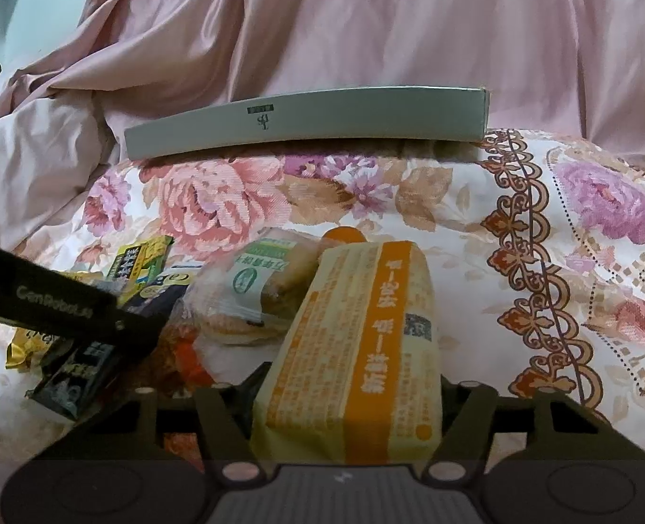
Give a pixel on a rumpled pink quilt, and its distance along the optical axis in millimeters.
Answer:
[387, 26], 448 millimeters

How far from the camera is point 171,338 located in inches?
6.90

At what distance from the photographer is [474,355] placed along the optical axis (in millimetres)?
160

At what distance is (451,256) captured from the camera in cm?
22.6

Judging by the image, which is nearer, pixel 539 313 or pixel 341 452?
pixel 341 452

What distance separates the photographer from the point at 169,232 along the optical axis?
0.312 metres

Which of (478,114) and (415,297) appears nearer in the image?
(415,297)

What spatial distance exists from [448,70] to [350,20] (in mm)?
178

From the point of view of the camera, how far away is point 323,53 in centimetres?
51.1

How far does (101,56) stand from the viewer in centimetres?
34.5

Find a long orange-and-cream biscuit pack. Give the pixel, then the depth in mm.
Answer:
(363, 316), 123 mm

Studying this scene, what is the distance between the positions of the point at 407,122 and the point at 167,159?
0.797 ft

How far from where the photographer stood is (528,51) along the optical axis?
0.416 m

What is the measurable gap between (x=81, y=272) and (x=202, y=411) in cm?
29.0

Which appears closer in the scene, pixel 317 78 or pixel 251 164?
pixel 251 164

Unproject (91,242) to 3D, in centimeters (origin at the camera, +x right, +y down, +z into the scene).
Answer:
(-25.4, -2.6, 32.6)

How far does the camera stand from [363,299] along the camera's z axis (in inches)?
5.08

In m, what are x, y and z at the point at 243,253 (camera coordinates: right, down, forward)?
(-0.042, -0.005, 0.184)

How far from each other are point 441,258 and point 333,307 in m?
0.126
